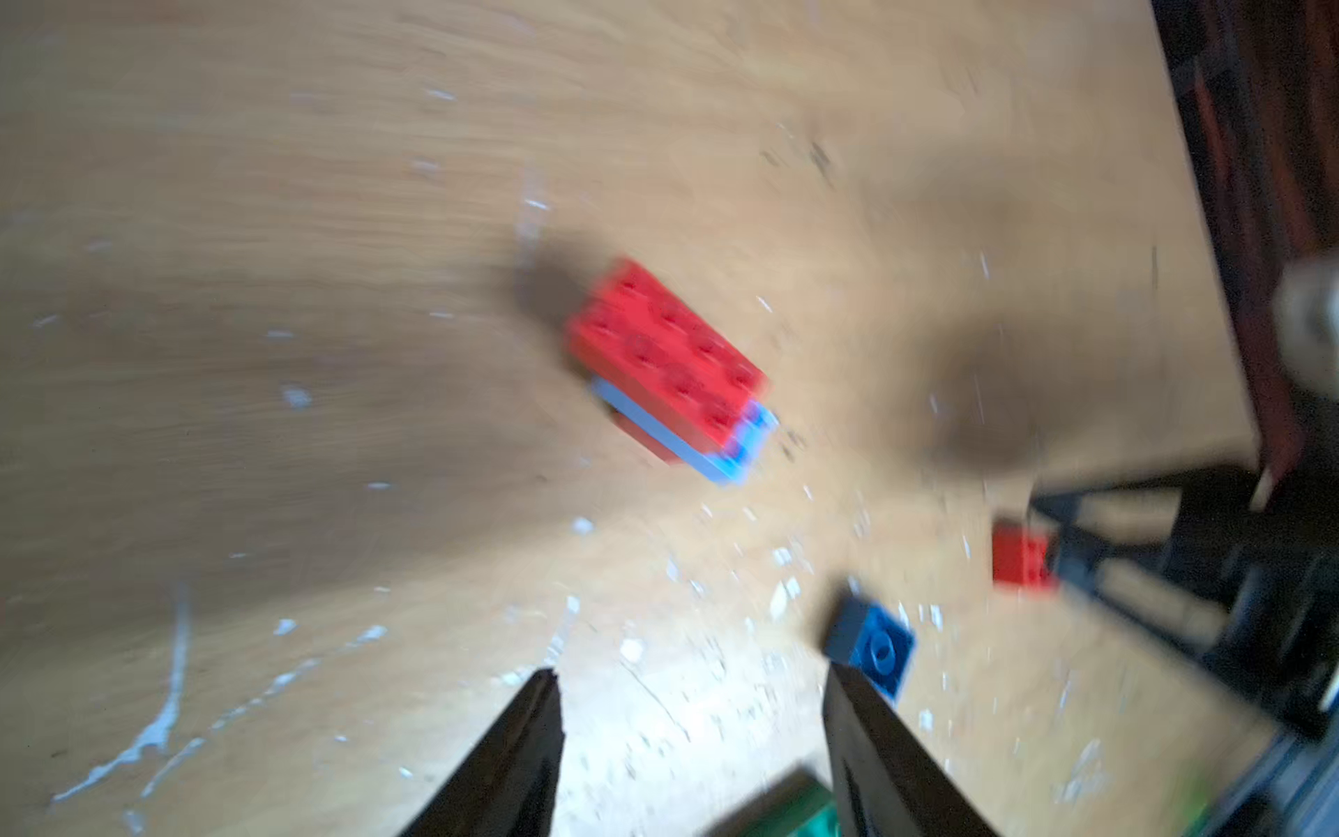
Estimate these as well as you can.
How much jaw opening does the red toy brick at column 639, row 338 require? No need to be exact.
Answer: Roughly 3 centimeters.
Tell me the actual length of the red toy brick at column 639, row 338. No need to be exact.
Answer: Roughly 6 centimeters.
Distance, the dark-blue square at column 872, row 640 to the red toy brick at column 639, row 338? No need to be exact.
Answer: Roughly 18 centimeters.
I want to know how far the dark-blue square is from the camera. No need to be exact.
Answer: Roughly 22 centimeters.
